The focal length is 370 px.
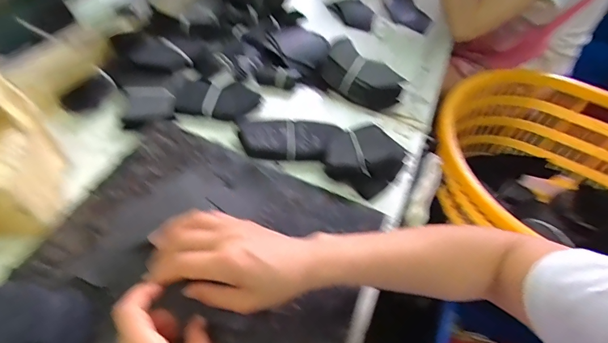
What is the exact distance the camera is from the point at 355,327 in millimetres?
406

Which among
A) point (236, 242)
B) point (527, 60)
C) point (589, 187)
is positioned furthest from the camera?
point (527, 60)

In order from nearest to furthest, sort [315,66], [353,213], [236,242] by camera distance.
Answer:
[236,242] < [353,213] < [315,66]

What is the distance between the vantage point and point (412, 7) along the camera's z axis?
0.88 meters

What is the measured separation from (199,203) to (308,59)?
0.34 m

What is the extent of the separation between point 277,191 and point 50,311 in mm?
269

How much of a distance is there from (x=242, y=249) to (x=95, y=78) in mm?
398

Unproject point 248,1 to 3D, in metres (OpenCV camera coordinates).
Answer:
(-0.114, -0.345, 0.749)

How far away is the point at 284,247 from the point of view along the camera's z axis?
348mm

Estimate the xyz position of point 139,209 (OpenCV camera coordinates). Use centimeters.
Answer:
(-19.5, 4.5, 43.6)

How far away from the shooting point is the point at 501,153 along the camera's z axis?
0.91 meters

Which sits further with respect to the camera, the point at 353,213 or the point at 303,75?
the point at 303,75

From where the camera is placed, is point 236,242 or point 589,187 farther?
point 589,187

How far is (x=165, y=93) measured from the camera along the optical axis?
56.9 cm

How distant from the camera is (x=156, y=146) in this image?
50.4cm

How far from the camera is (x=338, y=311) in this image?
0.40 m

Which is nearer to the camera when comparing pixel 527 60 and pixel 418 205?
pixel 418 205

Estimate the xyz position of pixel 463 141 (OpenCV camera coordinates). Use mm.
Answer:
(407, -78, 941)

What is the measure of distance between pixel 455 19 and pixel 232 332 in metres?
0.77

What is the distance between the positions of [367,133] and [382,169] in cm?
5.5

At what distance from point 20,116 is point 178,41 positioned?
0.32 m

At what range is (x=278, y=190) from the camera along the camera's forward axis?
1.609 feet

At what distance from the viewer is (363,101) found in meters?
0.64
